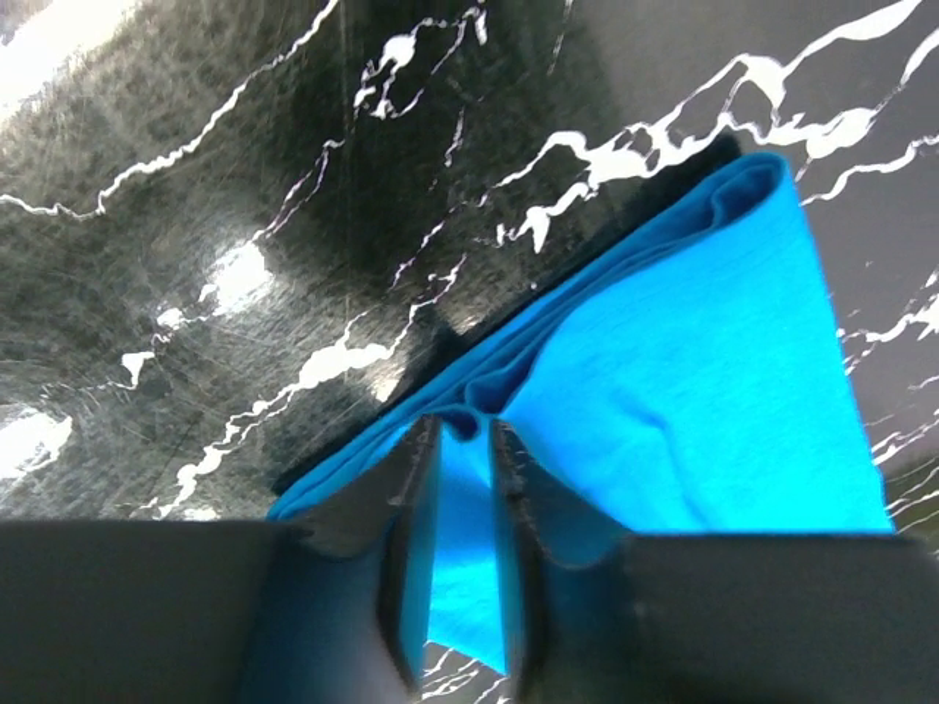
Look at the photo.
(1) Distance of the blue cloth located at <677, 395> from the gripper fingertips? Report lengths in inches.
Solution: Around 4.0 in
